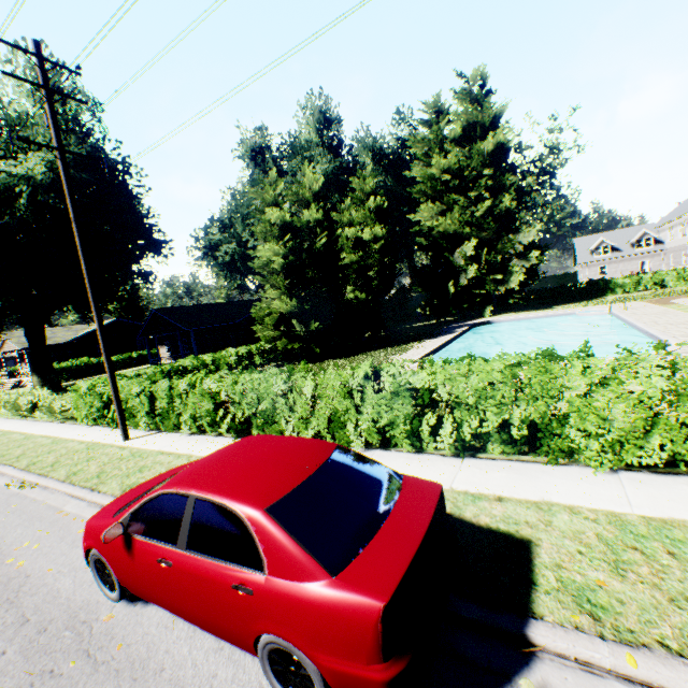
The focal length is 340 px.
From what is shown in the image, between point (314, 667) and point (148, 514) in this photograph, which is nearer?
point (314, 667)

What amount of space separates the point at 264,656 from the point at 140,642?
182 cm

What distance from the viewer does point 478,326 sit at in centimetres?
3161

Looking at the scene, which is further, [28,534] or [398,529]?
[28,534]

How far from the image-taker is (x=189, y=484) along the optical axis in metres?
3.56

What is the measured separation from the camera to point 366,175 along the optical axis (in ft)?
109

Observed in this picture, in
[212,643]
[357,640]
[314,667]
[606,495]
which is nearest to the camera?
[357,640]

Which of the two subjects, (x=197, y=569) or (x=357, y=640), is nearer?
(x=357, y=640)

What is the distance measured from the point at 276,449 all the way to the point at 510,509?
329cm

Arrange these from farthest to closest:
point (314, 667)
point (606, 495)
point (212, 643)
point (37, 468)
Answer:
point (37, 468) > point (606, 495) > point (212, 643) > point (314, 667)

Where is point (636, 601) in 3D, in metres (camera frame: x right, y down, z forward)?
(2.66, 2.34, 3.13)

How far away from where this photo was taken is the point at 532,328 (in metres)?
30.5

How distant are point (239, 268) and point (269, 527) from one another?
4317 cm

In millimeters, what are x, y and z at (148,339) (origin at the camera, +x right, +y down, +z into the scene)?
(-28590, -709, 50406)

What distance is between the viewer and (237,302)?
36.4m

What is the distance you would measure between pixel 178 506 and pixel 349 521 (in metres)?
1.81

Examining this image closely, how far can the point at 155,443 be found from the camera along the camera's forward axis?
10.2 m

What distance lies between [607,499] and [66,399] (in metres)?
19.9

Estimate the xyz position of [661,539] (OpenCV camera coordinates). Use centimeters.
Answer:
(349, 214, 378)

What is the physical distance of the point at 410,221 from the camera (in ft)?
199

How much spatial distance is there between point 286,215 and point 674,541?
70.1ft

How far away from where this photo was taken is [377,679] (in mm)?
2316

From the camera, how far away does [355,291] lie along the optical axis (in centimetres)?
2948
